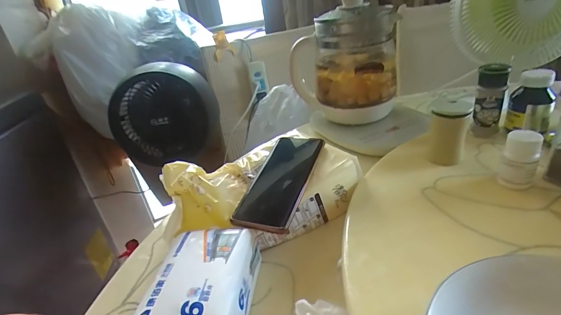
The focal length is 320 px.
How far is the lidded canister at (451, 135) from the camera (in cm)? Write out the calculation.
Edges: (452, 97), (449, 166)
Physical size across the line of sight ~ 9.7 cm
Size in pixels = sqrt((452 - 449)**2 + (166 - 97)**2) = 69 px
Distance = focal length * physical size / size in pixels = 320 * 9.7 / 69 = 45.0 cm
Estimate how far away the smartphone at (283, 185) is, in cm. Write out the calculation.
Edges: (295, 137), (256, 230)
Physical size across the line of sight ~ 13.2 cm
Size in pixels = sqrt((295 - 256)**2 + (230 - 137)**2) = 101 px
Distance = focal length * physical size / size in pixels = 320 * 13.2 / 101 = 41.8 cm
